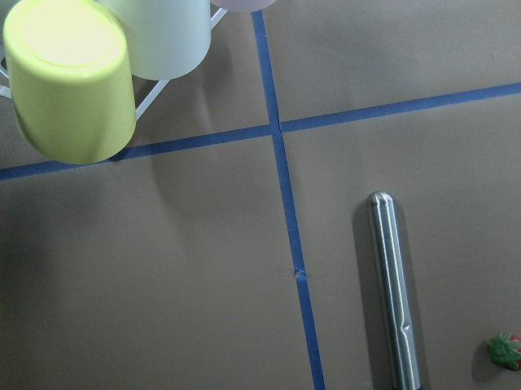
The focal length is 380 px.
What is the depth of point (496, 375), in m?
0.345
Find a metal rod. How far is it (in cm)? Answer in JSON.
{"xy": [380, 203], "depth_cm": 32.6}
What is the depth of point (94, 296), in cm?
34.0
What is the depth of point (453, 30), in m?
0.341
